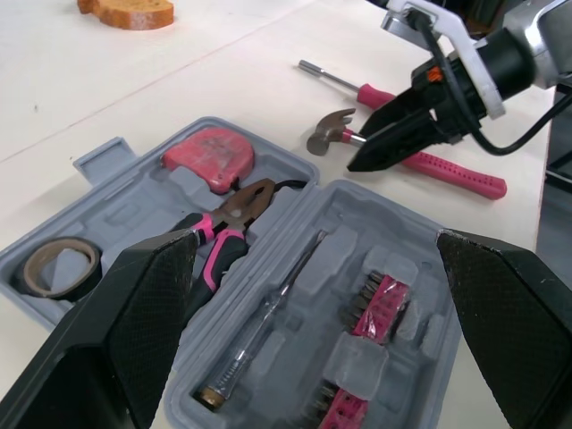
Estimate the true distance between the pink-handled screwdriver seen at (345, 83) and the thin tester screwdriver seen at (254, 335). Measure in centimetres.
31.4 cm
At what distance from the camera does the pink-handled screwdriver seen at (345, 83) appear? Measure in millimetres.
406 mm
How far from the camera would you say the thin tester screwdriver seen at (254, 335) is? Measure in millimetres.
196 mm
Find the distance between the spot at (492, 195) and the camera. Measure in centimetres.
31.8 cm
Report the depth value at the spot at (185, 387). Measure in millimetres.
169 mm
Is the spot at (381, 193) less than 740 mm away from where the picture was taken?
yes
